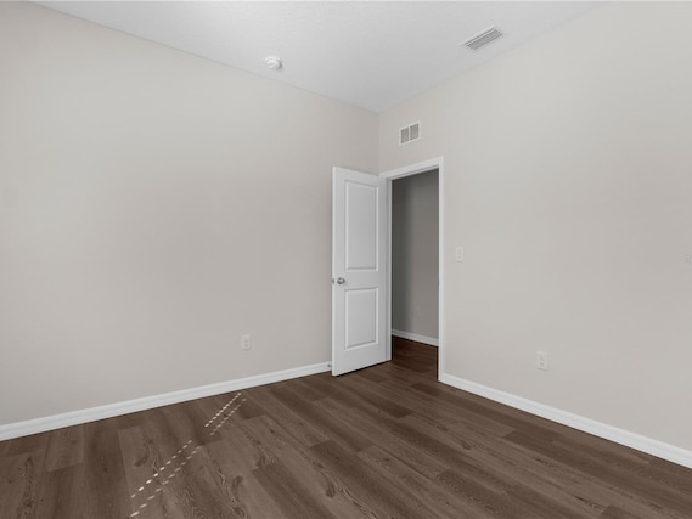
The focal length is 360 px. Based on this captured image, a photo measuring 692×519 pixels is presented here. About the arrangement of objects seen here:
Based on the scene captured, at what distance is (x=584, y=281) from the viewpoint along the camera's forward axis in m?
2.52

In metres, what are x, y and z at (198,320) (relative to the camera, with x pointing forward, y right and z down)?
(3.00, -1.24, 0.51)

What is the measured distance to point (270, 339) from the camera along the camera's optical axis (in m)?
3.40

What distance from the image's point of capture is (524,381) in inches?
112

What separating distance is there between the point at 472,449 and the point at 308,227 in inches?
92.9

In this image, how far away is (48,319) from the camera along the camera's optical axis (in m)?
2.41

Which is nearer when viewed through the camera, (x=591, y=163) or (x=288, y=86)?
(x=591, y=163)

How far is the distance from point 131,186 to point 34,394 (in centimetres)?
156

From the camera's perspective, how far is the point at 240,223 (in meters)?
3.22

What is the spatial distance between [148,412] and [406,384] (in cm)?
215

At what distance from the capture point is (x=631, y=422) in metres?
2.30

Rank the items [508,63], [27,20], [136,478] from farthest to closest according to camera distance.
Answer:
[508,63]
[27,20]
[136,478]

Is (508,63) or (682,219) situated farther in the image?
(508,63)

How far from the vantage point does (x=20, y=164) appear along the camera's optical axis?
2322mm

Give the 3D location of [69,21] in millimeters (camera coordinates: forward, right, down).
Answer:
(2493, -1936, -1670)

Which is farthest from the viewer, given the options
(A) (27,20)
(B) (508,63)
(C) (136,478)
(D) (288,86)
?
(D) (288,86)

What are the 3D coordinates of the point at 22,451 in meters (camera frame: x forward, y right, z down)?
(2.14, -1.95, 1.16)

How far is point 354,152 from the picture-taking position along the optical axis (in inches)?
158

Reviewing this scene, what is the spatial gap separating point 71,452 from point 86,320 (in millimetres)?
852

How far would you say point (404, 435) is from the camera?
7.83ft

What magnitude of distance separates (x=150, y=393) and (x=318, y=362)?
5.06 ft

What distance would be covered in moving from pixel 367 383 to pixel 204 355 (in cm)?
148
